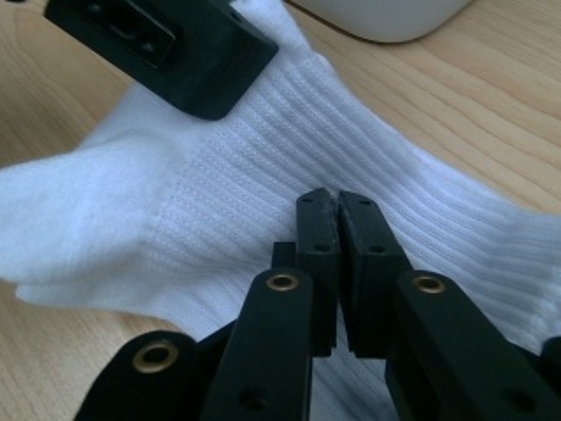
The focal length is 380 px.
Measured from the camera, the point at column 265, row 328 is 5.7 centimeters away.
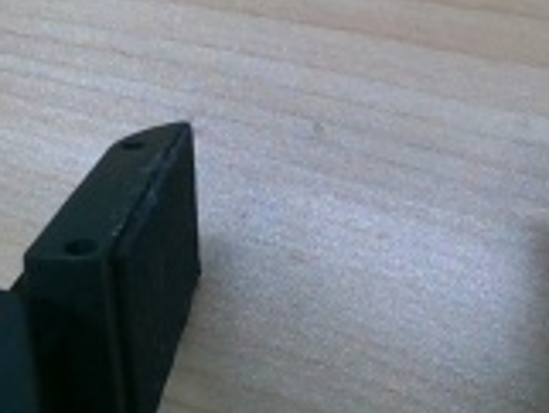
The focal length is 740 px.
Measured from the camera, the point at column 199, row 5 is 13.4 centimeters away.
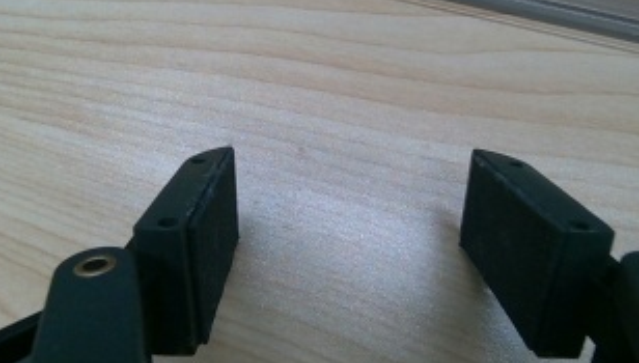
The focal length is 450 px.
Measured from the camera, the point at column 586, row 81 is 13.6 centimeters away.
